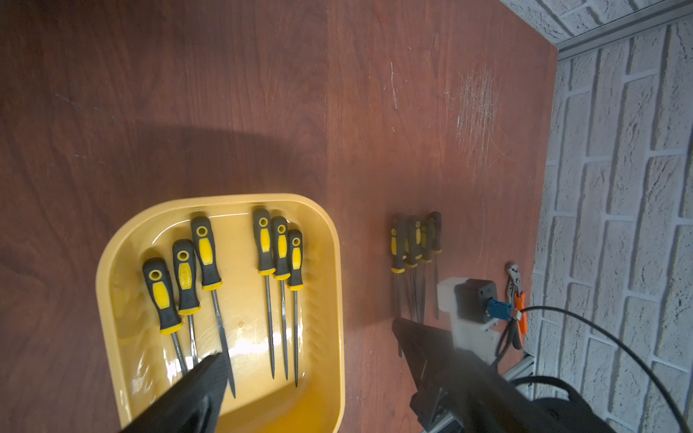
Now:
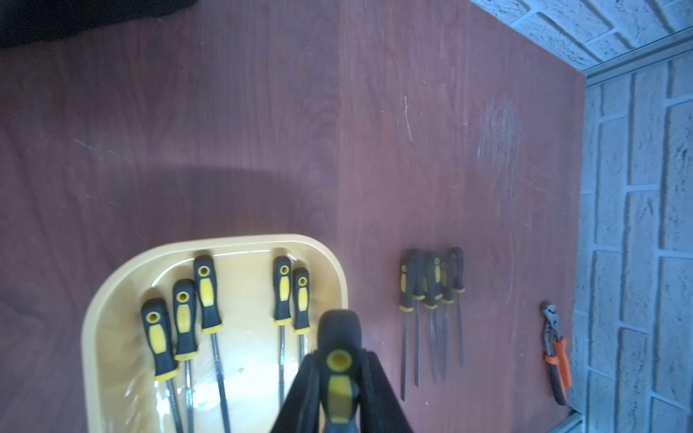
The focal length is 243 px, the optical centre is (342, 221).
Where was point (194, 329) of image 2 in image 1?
[195, 287]
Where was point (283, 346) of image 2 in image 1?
[283, 301]
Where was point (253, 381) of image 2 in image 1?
[252, 333]
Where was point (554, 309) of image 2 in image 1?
[517, 268]
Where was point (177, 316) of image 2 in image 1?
[178, 274]
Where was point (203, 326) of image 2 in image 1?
[203, 283]
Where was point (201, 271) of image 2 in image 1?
[199, 231]
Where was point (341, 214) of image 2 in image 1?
[331, 179]
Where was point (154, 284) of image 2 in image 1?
[152, 244]
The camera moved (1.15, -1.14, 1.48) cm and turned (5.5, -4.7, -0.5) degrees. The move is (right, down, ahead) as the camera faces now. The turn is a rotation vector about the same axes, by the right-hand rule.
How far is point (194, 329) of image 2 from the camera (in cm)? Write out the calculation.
Same point in image 1: (195, 287)
Lens distortion: small
Corrected for the turn = (195, 287) rotated by (-5.5, 4.7, 0.5) degrees = (216, 308)
Shift in x = 216 − 194 = 22 px
Pixels from centre = 216 − 342 = -126 px
Depth = (focal length × move right − pixels from centre × move ahead) / shift = (243 × 1.15 − (-126) × 1.48) / 22 = (279.45 − (-186.48)) / 22 = 465.93 / 22 = 21.2 cm
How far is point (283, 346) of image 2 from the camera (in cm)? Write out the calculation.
Same point in image 1: (283, 301)
Lens distortion: small, but non-square pixels can throw off triangulation
Estimated depth ≈ 24.6 cm
